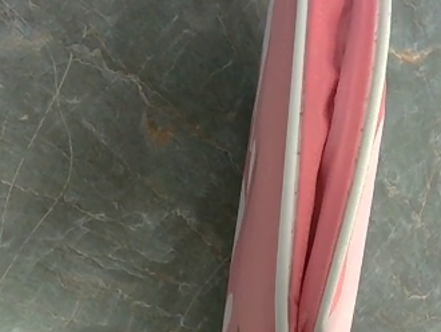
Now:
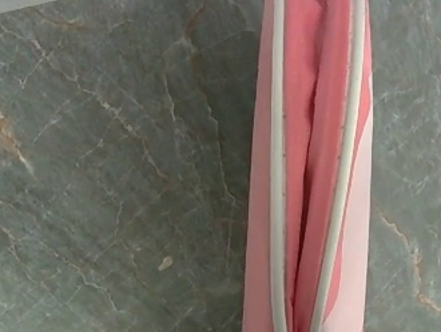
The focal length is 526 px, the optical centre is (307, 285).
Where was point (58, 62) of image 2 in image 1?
out of view
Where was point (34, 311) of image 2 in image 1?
out of view
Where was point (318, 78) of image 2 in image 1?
moved
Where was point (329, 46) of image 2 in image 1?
moved
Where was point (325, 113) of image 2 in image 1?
moved
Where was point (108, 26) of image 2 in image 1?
out of view
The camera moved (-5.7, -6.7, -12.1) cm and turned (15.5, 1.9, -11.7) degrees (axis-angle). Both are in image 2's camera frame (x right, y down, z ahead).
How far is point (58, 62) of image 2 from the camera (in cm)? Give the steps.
Match in image 1: out of view, so can't triangulate
Depth ≈ 24.3 cm
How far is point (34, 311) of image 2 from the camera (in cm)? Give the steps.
Match in image 1: out of view, so can't triangulate
Depth ≈ 29.0 cm
